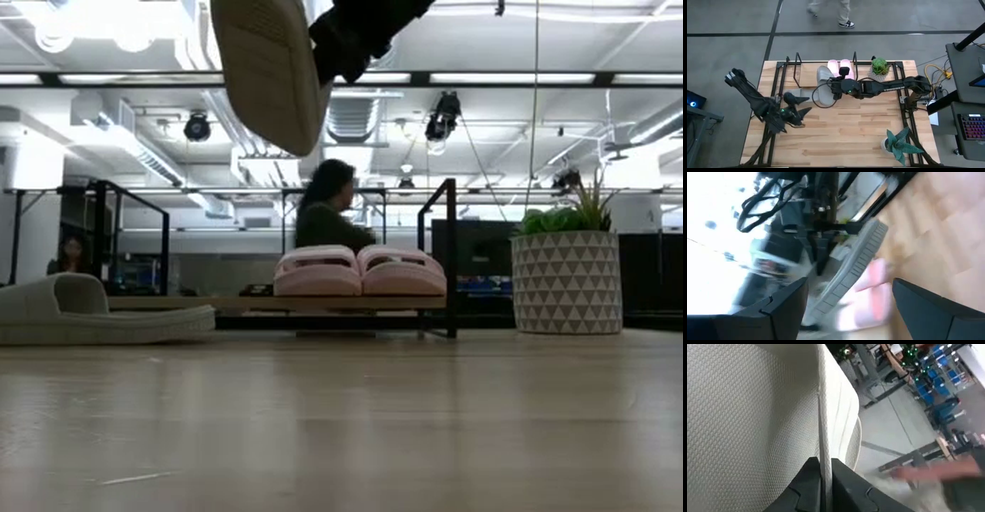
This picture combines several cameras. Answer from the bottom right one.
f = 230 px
depth of the dotted footbed at column 690, row 430
a. 24.0 cm
b. 12.6 cm
Answer: b.
Compute the depth of point column 892, row 357 in camera coordinates.
a. 126.3 cm
b. 196.3 cm
c. 305.1 cm
Answer: c.
i need the depth for point column 810, row 418
a. 10.8 cm
b. 17.1 cm
c. 6.8 cm
d. 4.3 cm
Answer: b.
Give me the direct distance from the dotted footbed at column 690, row 430 to point column 756, row 411.
a. 2.2 cm
b. 4.3 cm
Answer: b.
Depth reading at point column 690, row 441?
a. 5.9 cm
b. 12.6 cm
Answer: b.
Hey, which is nearer the camera, point column 882, row 437 or point column 793, row 397?
a. point column 793, row 397
b. point column 882, row 437
Answer: a.
